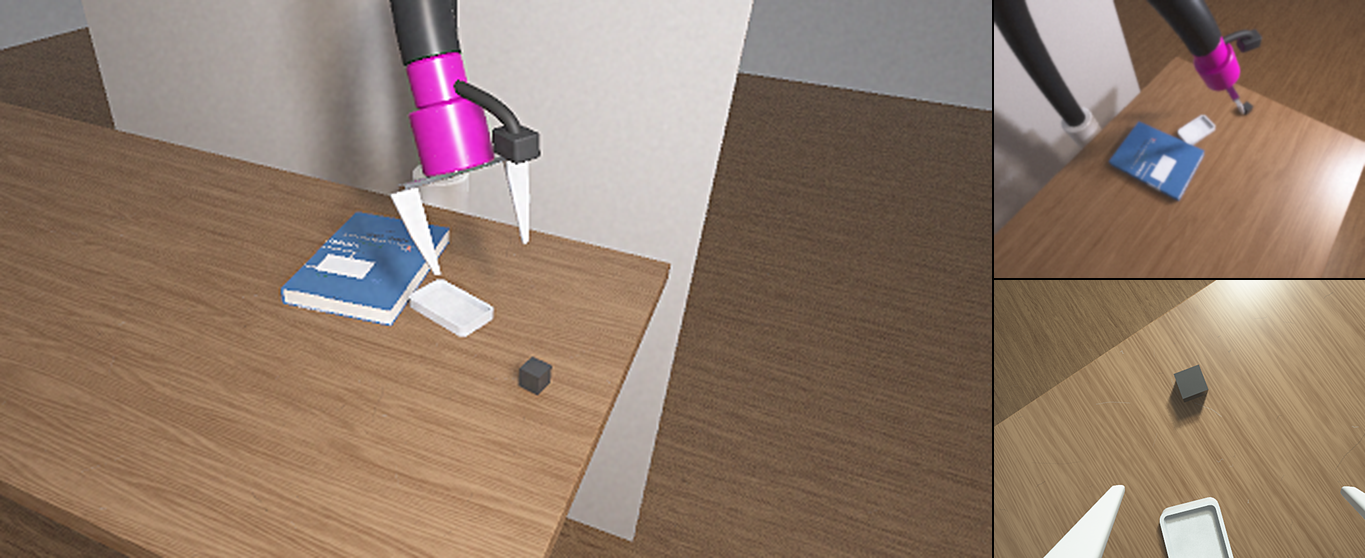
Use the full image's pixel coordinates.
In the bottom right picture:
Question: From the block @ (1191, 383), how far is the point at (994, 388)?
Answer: 1420 mm

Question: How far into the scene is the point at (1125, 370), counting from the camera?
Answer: 248 mm

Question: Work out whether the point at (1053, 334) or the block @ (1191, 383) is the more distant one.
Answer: the point at (1053, 334)

